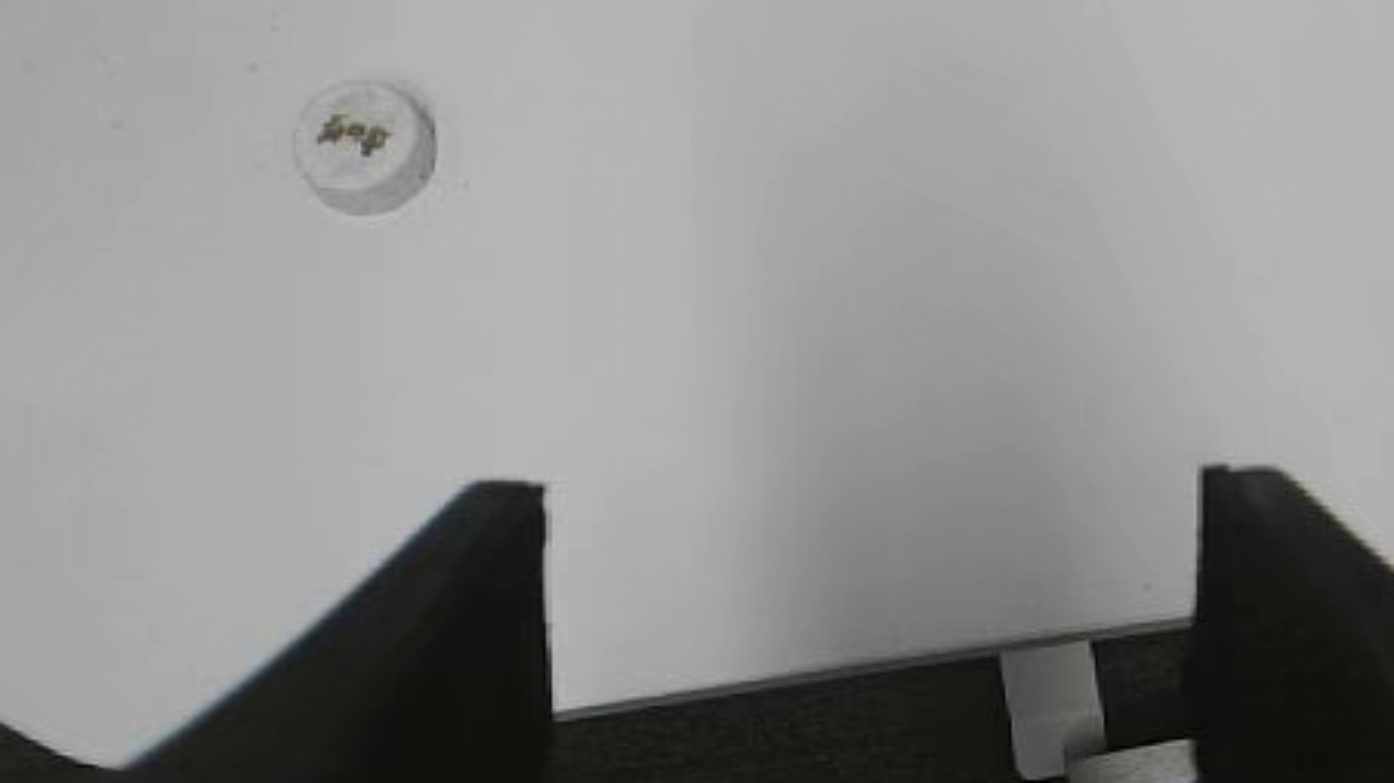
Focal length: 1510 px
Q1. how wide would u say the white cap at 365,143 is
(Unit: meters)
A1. 0.031

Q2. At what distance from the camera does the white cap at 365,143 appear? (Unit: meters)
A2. 0.353

